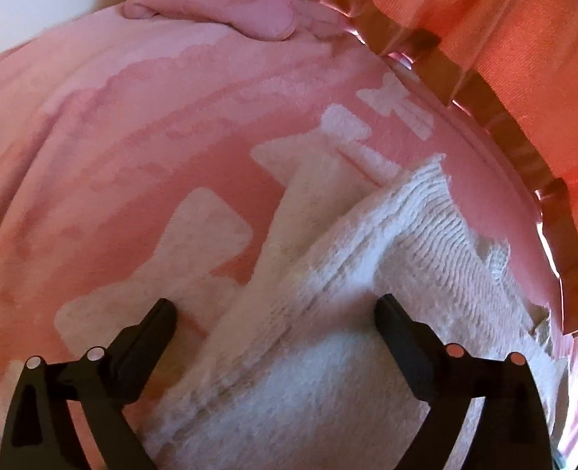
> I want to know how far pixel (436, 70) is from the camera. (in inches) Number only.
9.4
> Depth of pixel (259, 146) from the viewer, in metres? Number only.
0.147
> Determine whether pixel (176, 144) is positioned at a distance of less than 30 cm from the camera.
Yes.
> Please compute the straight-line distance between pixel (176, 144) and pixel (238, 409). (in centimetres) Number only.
13.5
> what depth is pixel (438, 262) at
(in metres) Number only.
0.135
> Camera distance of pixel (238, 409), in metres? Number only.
0.079
